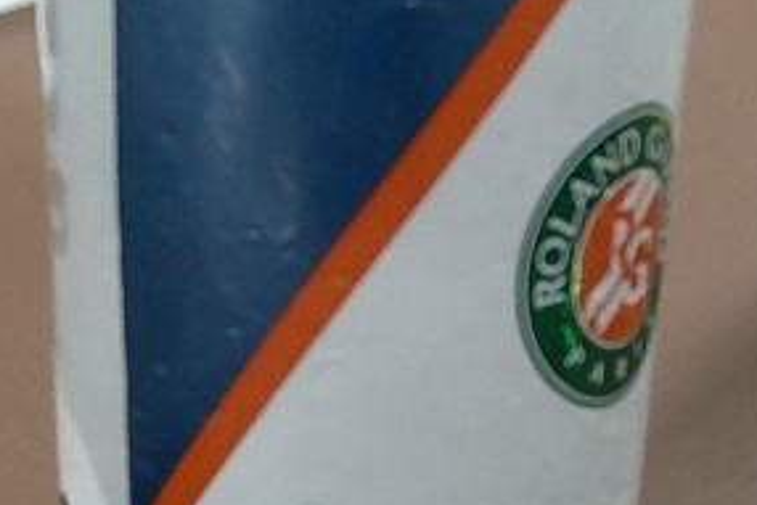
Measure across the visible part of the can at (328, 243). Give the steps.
True size ≈ 6.5 cm
Opposite edges: (54, 243), (668, 243)
Apparent size = 668 - 54 = 614 px
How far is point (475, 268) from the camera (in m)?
0.100
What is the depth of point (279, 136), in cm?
9.5
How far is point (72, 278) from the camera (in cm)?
10.9
